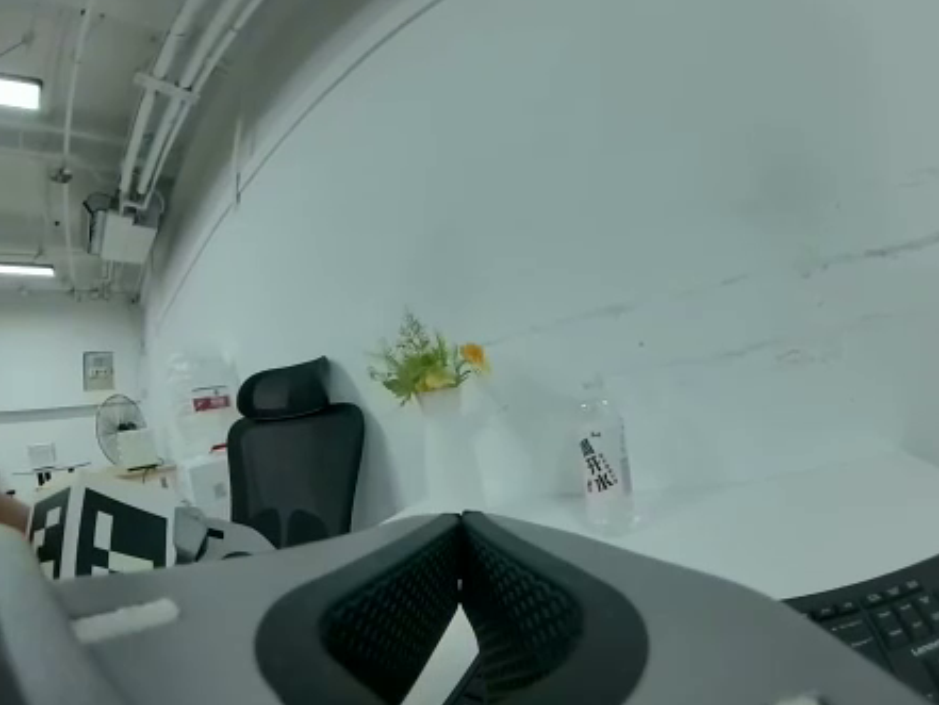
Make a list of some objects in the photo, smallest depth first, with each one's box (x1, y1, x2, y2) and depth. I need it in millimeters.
1. clear plastic bottle: [577, 377, 637, 532], 384 mm
2. white flower vase: [417, 388, 485, 511], 498 mm
3. yellow flower bouquet: [368, 311, 490, 405], 499 mm
4. black office chair: [228, 358, 364, 550], 814 mm

